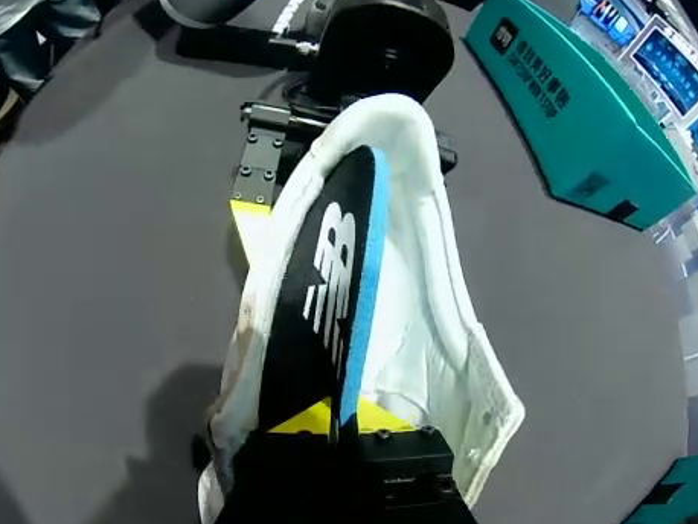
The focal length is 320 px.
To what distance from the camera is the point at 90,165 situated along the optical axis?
18.9cm

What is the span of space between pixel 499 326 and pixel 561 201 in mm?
211

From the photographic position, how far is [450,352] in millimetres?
130

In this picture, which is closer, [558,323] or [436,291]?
[436,291]

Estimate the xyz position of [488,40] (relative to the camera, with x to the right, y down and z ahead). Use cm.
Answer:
(22.5, -36.1, 39.6)

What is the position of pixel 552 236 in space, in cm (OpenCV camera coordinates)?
(21.1, -2.9, 28.8)

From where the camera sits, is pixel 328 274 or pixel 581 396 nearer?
pixel 328 274

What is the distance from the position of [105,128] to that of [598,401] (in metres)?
0.520

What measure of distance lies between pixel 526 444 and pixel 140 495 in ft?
0.860

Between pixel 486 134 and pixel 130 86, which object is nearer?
pixel 130 86

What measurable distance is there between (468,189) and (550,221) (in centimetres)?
11.2

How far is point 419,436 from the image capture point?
0.079 m

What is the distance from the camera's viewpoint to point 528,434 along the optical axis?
19.2 cm

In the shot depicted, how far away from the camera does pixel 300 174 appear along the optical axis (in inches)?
4.62

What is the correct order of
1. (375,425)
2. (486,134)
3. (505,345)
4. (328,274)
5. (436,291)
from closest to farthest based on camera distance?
1. (375,425)
2. (328,274)
3. (436,291)
4. (505,345)
5. (486,134)

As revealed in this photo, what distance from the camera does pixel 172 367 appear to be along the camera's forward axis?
0.507 ft

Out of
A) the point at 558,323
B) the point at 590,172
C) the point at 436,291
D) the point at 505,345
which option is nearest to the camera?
the point at 436,291

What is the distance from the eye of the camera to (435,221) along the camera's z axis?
0.129 m

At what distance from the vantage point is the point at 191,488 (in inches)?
5.05

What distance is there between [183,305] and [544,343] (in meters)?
0.272

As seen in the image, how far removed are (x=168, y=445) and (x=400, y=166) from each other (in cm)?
18.1

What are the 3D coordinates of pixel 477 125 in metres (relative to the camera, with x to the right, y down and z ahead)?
(0.149, -0.160, 0.331)

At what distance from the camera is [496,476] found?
0.173 meters
